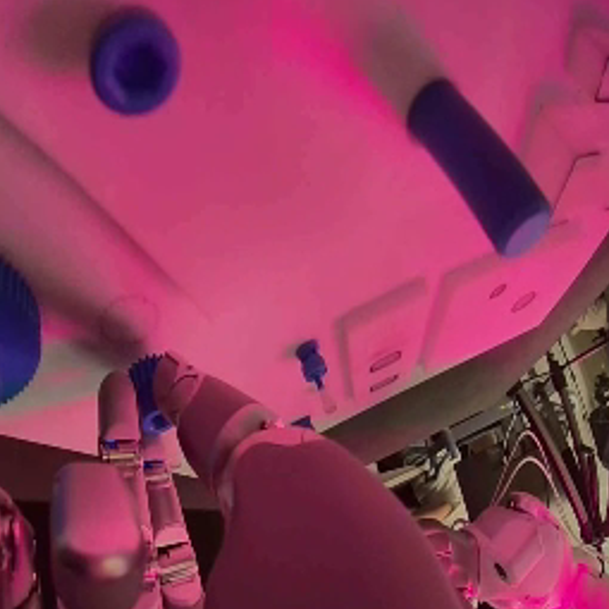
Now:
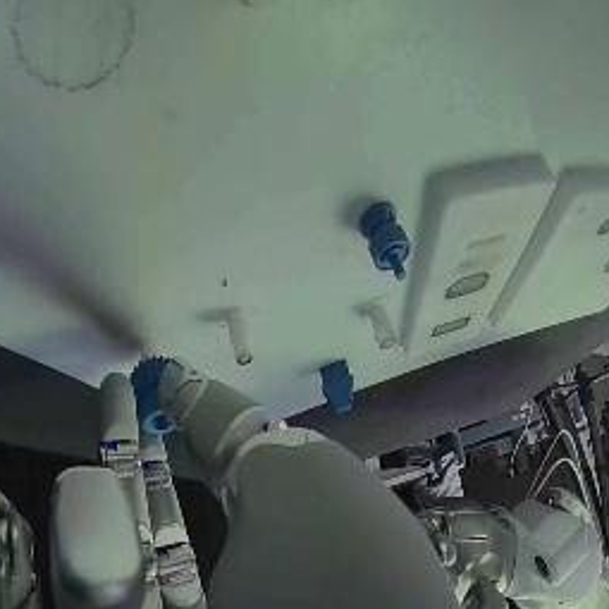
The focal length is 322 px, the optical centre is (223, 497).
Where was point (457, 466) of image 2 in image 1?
[451, 461]
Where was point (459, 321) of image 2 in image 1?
[389, 378]
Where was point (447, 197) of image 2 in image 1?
[348, 332]
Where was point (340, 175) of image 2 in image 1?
[276, 339]
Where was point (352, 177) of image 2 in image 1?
[284, 338]
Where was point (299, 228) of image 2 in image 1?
[256, 367]
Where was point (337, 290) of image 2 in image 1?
[290, 385]
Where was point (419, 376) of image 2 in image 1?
[376, 410]
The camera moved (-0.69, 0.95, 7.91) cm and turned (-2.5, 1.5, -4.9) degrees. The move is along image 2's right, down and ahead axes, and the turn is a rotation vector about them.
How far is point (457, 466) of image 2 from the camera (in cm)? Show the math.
Same point in image 1: (451, 461)
Lens distortion: too large to triangulate
Depth by eye ≈ 124.5 cm
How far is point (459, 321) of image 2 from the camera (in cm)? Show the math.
Same point in image 1: (389, 378)
Lens distortion: too large to triangulate
Depth by eye ≈ 14.9 cm
